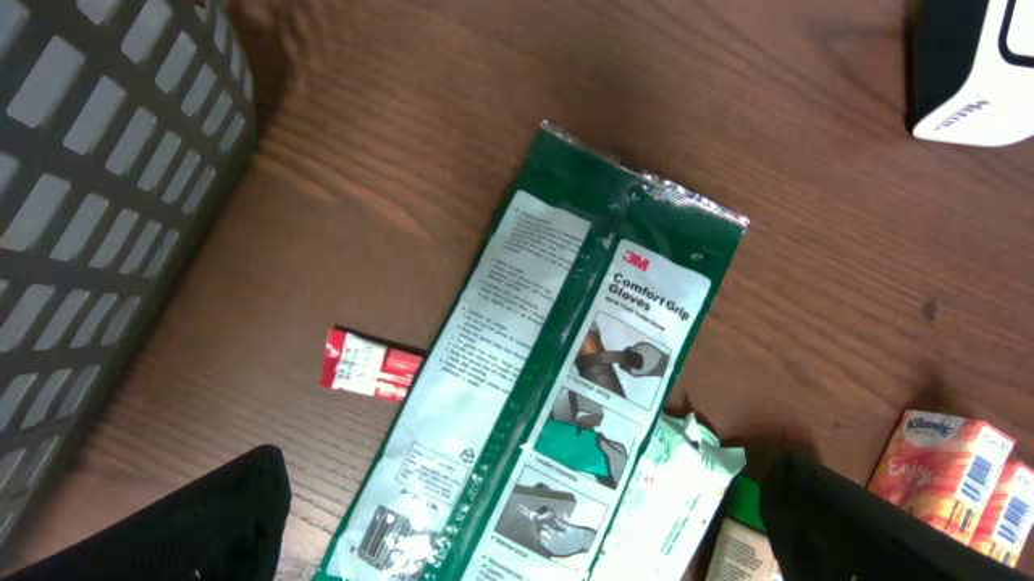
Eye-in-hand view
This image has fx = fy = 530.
the small red packet at (372, 365) width across: 32 mm
